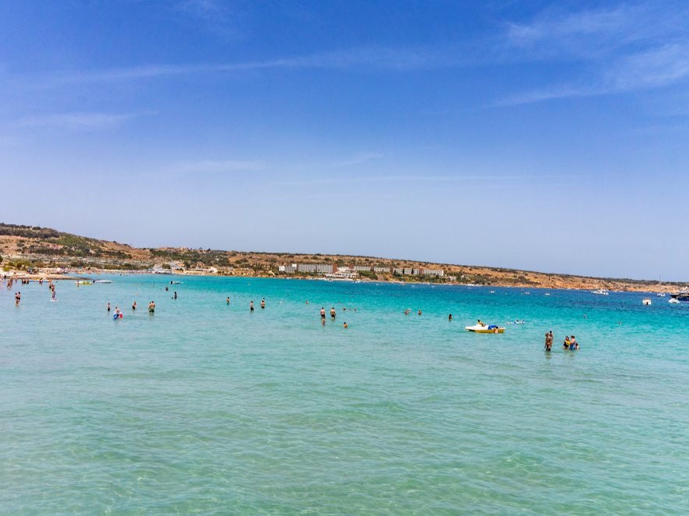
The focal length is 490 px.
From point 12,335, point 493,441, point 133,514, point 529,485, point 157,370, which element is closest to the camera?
point 133,514

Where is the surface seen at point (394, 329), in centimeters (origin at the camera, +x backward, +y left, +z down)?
(-4770, -493, 712)

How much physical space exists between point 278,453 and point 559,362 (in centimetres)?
2339

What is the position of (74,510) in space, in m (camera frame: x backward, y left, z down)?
(-10.45, 5.75, 5.40)

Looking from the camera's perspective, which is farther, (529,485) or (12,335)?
(12,335)

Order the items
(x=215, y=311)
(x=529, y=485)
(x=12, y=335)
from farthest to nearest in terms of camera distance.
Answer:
(x=215, y=311), (x=12, y=335), (x=529, y=485)

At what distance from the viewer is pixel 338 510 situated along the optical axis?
1071cm

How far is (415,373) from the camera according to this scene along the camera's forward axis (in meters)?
25.5

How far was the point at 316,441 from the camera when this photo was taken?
14.8m

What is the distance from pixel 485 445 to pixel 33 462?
1258cm

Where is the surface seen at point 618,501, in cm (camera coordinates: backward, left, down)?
(-1161, -660, 590)

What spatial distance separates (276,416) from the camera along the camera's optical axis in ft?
56.1

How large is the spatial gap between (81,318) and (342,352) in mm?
29901

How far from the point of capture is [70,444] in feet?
46.0

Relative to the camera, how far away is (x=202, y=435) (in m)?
15.1

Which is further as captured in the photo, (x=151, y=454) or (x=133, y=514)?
(x=151, y=454)

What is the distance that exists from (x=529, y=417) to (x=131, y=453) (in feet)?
44.3

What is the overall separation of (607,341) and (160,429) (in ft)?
136

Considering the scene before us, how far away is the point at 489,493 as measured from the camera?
11750 millimetres

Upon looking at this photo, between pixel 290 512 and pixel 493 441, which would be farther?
pixel 493 441

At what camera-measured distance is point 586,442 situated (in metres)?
15.6

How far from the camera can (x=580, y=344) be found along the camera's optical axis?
4126cm

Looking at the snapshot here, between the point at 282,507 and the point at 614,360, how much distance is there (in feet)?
97.2
